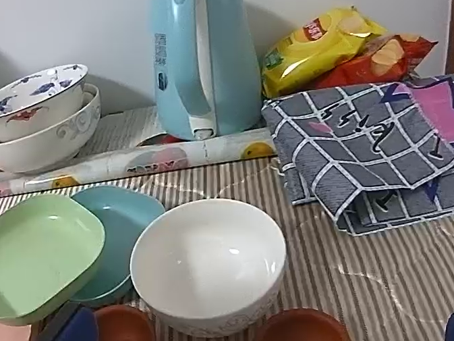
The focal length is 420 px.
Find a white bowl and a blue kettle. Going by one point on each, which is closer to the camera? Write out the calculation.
White bowl: at (205, 267), depth: about 35.5 cm
Blue kettle: at (205, 57), depth: about 44.3 cm
Comparison: 35.5 < 44.3
Closer to the camera: white bowl
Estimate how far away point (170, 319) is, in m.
0.27
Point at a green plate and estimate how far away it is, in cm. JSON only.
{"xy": [25, 264], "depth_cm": 34.5}
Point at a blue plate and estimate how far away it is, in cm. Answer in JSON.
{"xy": [123, 212], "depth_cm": 42.5}
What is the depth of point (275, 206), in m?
0.44
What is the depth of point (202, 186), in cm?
46.9
